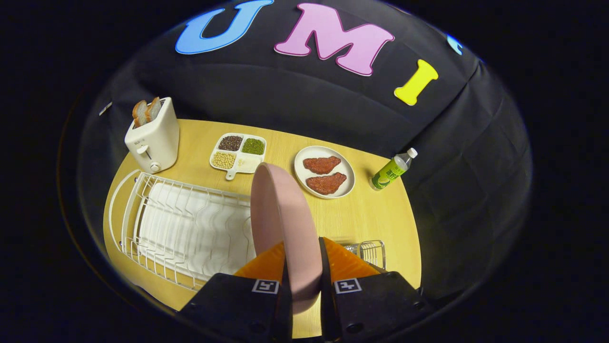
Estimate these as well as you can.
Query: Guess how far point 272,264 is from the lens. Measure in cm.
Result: Around 9.0 cm
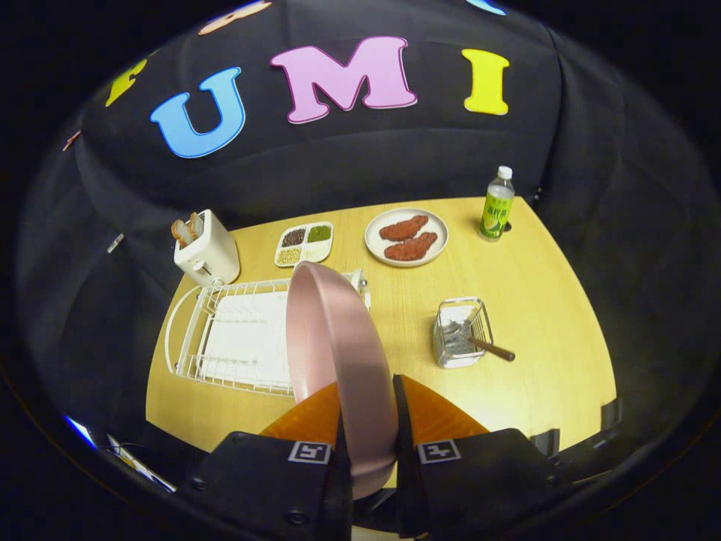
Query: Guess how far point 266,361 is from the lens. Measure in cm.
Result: Around 42.9 cm
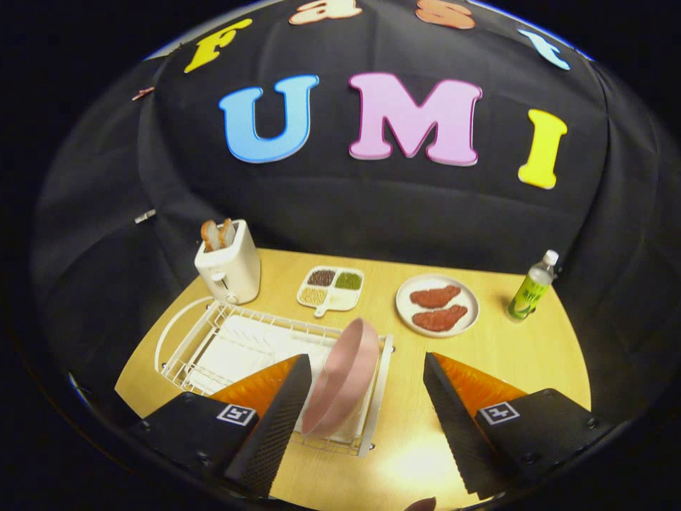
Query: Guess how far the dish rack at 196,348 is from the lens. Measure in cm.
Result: Around 42.2 cm
